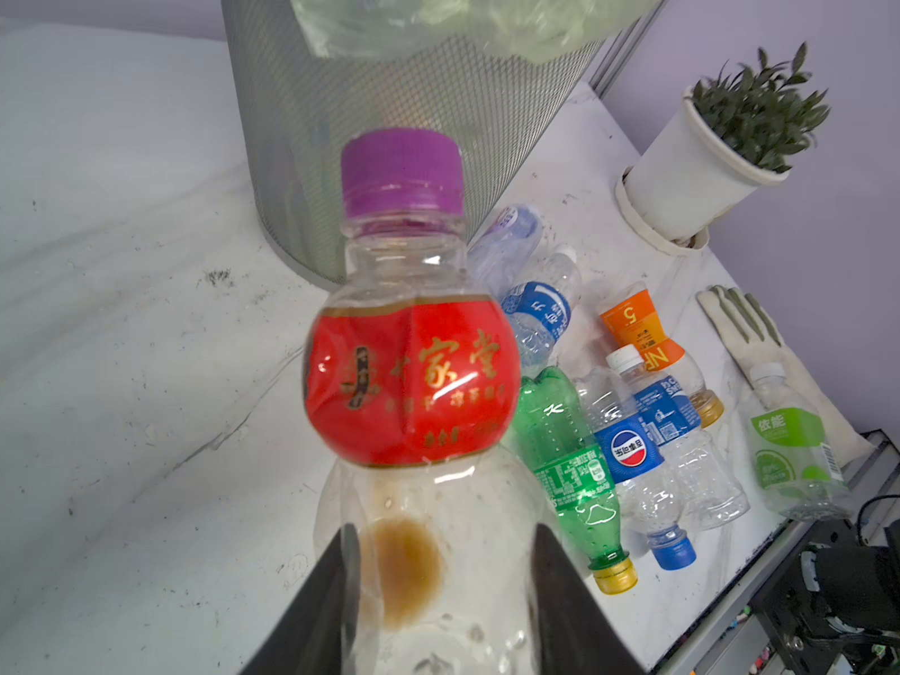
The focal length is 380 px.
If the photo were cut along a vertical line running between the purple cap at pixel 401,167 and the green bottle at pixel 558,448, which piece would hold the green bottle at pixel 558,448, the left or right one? Right
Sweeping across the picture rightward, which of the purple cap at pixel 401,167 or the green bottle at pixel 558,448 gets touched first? The purple cap
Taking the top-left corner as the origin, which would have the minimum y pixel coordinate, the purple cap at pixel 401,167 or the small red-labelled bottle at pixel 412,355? The purple cap
